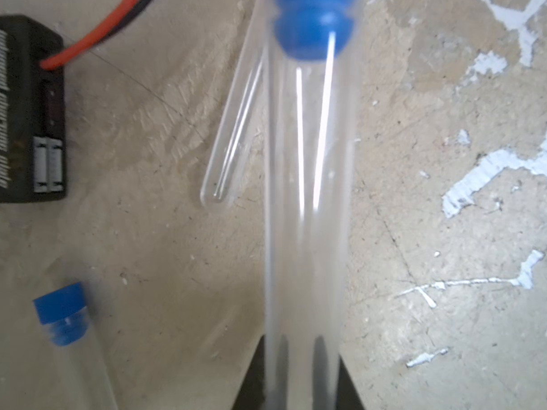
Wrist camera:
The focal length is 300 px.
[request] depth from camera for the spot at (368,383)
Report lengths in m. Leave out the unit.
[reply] 0.130
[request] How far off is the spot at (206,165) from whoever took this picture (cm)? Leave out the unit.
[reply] 13.0
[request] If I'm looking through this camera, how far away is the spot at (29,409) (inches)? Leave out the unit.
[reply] 5.9
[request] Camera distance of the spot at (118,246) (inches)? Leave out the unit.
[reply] 5.4
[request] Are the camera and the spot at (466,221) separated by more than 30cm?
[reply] No
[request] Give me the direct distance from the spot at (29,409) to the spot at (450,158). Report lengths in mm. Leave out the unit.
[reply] 209
